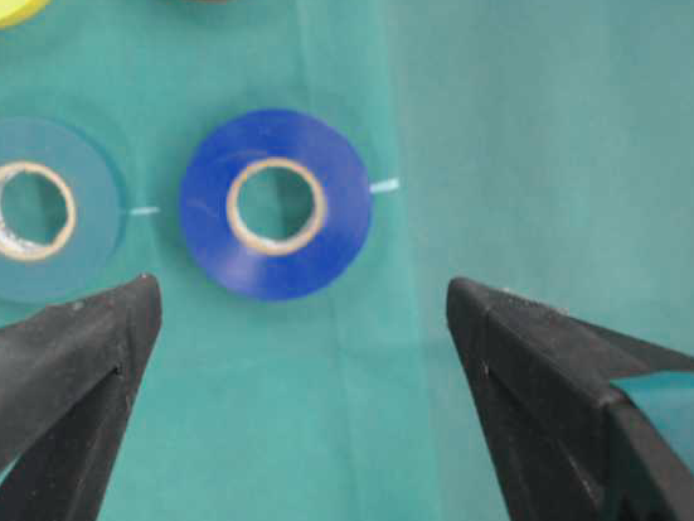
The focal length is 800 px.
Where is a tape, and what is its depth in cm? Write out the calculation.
Location: (255, 266)
Endpoints: (179, 204), (370, 204)
Apparent span = 370 - 179 = 191 px
Actual span ~ 7.5 cm
Distance from the camera = focal length * actual span / apparent span = 800 * 7.5 / 191 = 31.4 cm
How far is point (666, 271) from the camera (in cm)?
35.5
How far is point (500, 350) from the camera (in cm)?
12.1
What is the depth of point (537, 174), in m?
0.344
